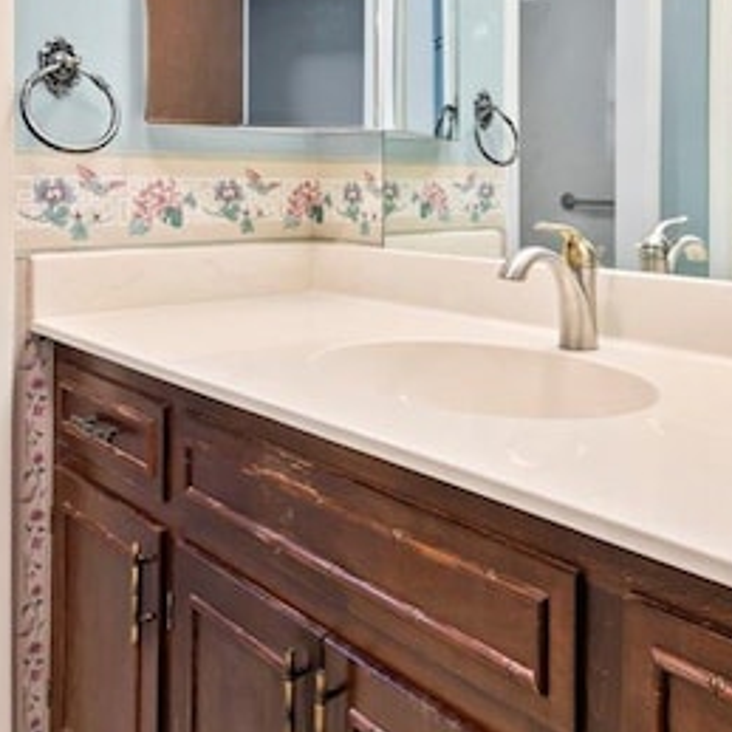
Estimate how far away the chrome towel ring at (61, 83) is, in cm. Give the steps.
Edges: (37, 53), (116, 137)
Real span ≈ 19.9 cm
Apparent span = √((116 - 37)² + (137 - 53)²) = 115 px
Focal length ≈ 890 px
Distance = focal length × real span / apparent span = 890 × 19.9 / 115 = 154.0 cm
